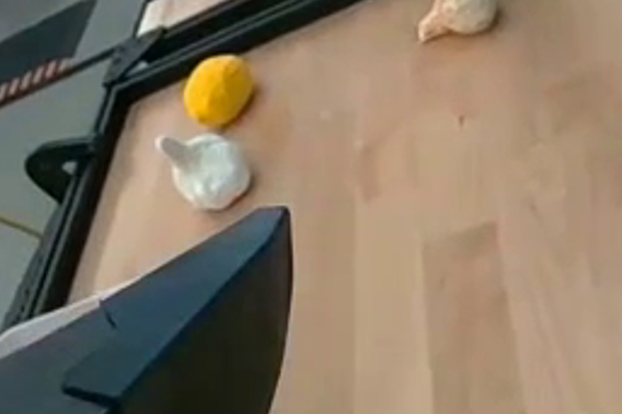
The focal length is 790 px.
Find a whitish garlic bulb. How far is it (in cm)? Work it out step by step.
Position in the image: (209, 170)
Opposite edges: (193, 139), (227, 206)
Apparent size = sqrt((227 - 193)^2 + (206 - 139)^2) = 75 px
Actual size ≈ 5.5 cm
Distance from the camera = focal length * actual size / apparent size = 790 * 5.5 / 75 = 57.9 cm
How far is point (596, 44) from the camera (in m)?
0.52
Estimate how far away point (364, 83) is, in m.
0.61
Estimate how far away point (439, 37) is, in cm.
60.8
